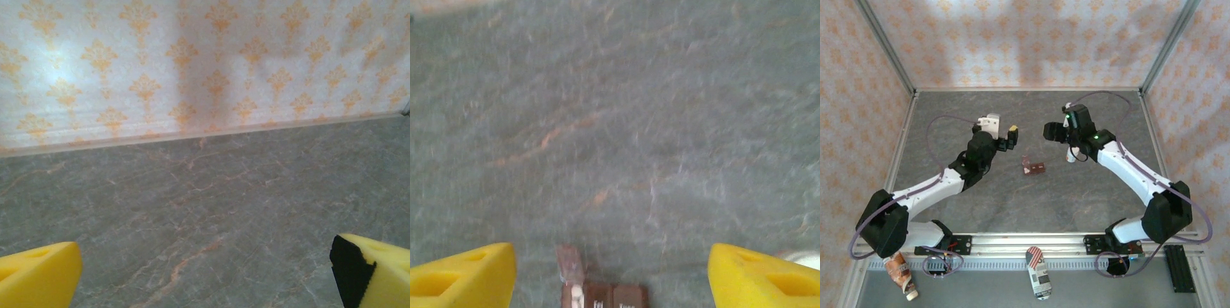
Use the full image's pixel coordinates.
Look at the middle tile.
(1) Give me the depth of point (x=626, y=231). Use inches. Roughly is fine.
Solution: 11
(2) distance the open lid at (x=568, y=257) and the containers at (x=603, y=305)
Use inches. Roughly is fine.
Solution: 2
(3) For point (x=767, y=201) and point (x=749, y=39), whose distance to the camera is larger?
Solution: point (x=749, y=39)
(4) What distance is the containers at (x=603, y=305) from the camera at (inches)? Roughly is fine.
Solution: 10
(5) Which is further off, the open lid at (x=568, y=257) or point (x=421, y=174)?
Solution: point (x=421, y=174)
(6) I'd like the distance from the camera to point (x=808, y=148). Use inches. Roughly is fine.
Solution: 10
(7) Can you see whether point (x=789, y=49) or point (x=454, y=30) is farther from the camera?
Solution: point (x=454, y=30)
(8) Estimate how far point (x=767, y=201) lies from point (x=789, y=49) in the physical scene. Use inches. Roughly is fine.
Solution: 6
